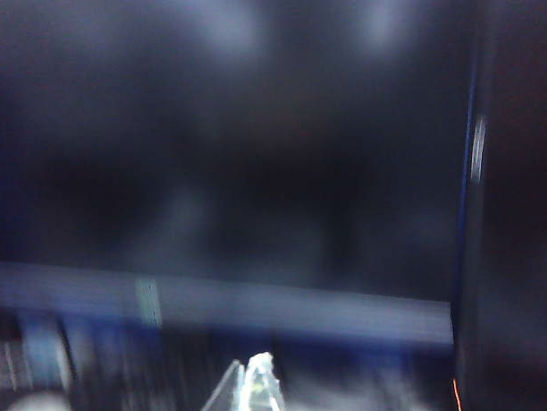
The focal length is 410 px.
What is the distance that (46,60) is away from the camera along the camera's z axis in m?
0.423

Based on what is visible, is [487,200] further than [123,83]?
No

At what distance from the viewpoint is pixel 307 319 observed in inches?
16.48

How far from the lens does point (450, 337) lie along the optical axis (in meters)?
0.437

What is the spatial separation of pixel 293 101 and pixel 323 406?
1.165ft

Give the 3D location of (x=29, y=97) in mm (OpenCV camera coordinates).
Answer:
(-254, -113, 432)

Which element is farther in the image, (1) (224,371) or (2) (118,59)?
(1) (224,371)

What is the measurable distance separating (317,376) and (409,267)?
233mm

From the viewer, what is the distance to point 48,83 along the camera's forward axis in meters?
0.427

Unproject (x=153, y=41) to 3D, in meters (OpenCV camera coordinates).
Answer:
(-0.118, -0.160, 0.403)

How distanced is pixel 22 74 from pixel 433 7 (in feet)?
1.344

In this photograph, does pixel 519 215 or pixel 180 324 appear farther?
pixel 180 324

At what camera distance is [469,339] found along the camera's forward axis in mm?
409

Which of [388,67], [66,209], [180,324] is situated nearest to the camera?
[388,67]

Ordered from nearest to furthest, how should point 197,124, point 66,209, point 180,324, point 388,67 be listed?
1. point 388,67
2. point 197,124
3. point 66,209
4. point 180,324

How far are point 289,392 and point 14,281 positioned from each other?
347 millimetres

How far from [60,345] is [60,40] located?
38.7 centimetres

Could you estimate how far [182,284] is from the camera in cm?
43.6

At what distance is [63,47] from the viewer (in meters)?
0.418

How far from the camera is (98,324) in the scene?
60.9 cm

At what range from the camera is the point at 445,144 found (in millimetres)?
377

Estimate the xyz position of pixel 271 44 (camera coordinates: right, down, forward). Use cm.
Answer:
(-0.2, -15.2, 38.6)

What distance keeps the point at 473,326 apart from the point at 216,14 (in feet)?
1.294
